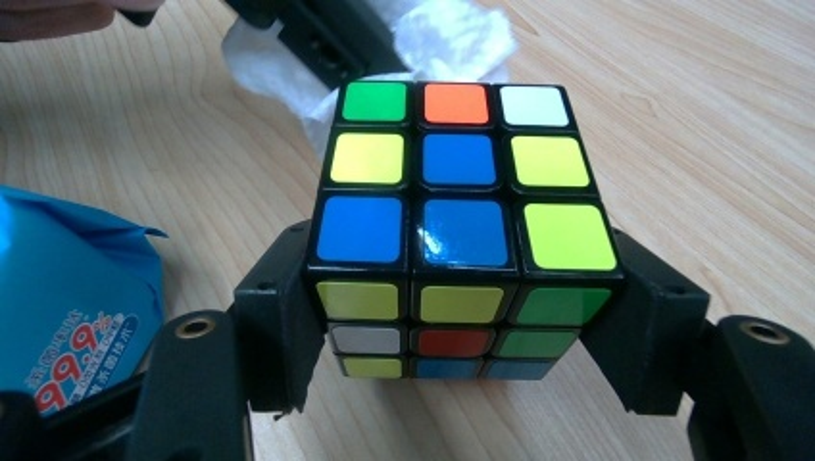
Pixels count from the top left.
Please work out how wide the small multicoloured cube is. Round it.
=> Approx. 2 inches.
